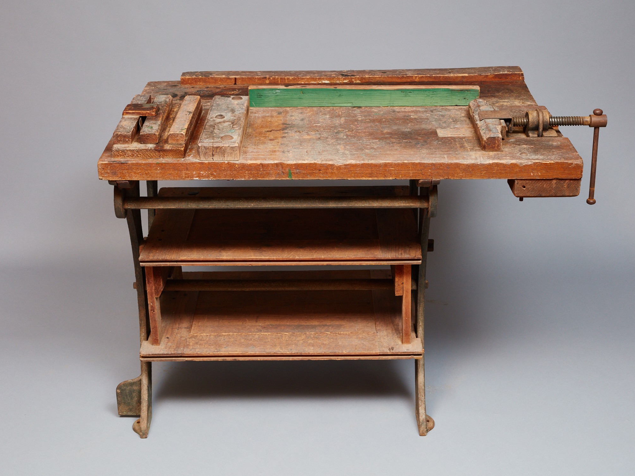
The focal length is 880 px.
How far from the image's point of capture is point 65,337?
4.49m

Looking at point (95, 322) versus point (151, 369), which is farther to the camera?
point (95, 322)

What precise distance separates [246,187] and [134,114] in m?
0.68

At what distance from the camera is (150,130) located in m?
3.28

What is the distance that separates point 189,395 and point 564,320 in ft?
6.44

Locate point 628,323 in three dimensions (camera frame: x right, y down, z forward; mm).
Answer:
(1591, 436, 4503)

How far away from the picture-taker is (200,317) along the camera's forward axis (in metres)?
3.97

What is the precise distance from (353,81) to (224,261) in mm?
1110

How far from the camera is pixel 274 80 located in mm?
4032

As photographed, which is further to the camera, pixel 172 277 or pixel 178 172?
pixel 172 277

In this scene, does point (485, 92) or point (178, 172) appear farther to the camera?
point (485, 92)

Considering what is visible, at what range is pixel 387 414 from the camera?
393 cm

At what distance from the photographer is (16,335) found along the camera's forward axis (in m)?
4.48

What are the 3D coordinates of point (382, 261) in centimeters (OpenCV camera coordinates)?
(26, 9, 346)

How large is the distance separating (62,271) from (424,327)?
2137 mm

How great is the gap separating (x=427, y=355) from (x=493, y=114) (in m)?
1.39

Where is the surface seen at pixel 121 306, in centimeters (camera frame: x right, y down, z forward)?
(-106, 37, 478)

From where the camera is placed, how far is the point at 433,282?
195 inches

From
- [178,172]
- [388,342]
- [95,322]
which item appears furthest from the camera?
[95,322]

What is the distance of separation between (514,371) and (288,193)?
140 centimetres

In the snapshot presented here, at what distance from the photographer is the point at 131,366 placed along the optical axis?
429 centimetres

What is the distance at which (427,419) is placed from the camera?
151 inches

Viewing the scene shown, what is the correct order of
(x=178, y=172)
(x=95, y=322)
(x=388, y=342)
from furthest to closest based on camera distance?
(x=95, y=322) → (x=388, y=342) → (x=178, y=172)
